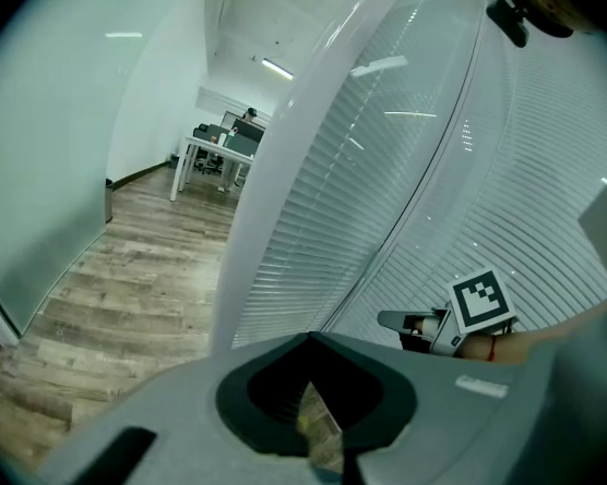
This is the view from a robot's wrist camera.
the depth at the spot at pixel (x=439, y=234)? I'd say 44.1 centimeters.
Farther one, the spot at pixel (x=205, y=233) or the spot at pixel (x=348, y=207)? Probably the spot at pixel (x=205, y=233).
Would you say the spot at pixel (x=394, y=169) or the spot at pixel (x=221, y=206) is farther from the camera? My answer is the spot at pixel (x=221, y=206).
